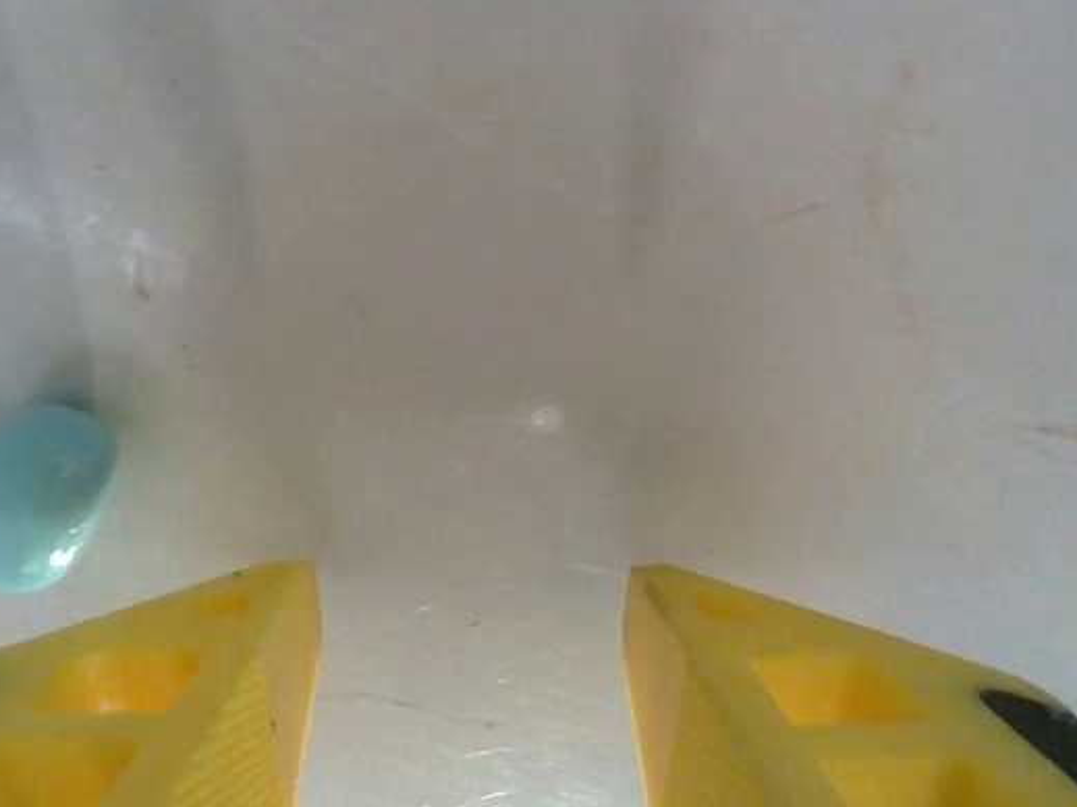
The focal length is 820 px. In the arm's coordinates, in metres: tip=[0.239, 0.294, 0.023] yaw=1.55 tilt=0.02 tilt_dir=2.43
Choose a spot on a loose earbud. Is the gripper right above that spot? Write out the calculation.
Loose earbud: pixel (25, 492)
Going straight down, the gripper lands at: (471, 574)
Offset right in the image ≈ -0.046 m
Offset up in the image ≈ 0.018 m
Image right, in the arm's axes = (cos(yaw), sin(yaw)) = (cos(1.55), sin(1.55)) = (0.021, 1.000)
Image up, in the arm's axes = (-sin(yaw), cos(yaw)) = (-1.000, 0.021)
Move = offset right × image right + offset up × image up = -0.046 × (0.021, 1.000) + 0.018 × (-1.000, 0.021) = (-0.019, -0.046) m
New position = tip + move = (0.239, 0.294) + (-0.019, -0.046) = (0.220, 0.248) m
Distance to move = √((-0.019)² + (-0.046)²) = 0.050 m
Lined up (within 0.02 m)? 0.050 ≥ 0.02, so no
